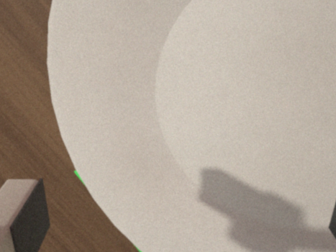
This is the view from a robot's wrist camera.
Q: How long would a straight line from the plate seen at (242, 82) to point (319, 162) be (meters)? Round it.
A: 0.05 m
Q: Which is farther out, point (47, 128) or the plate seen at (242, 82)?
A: point (47, 128)
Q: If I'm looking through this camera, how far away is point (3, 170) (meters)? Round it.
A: 0.24 m
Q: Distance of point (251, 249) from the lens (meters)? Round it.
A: 0.18 m
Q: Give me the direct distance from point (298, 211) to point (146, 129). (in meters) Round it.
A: 0.09 m
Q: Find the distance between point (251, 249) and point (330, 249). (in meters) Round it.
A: 0.04 m
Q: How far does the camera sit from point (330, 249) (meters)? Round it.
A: 0.16 m
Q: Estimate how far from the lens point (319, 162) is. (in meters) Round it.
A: 0.15 m
